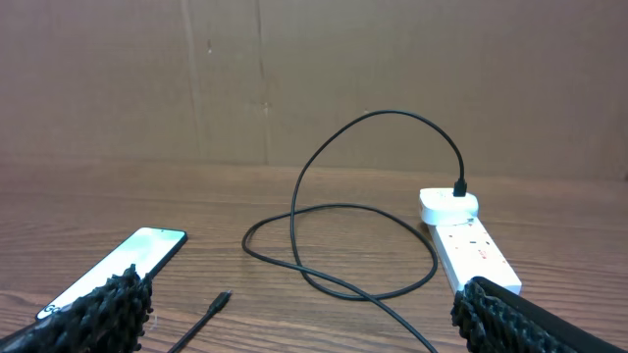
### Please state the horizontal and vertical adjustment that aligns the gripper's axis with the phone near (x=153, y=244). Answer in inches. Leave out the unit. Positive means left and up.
7.9, -6.9

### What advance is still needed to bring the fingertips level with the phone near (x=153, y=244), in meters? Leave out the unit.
0.256

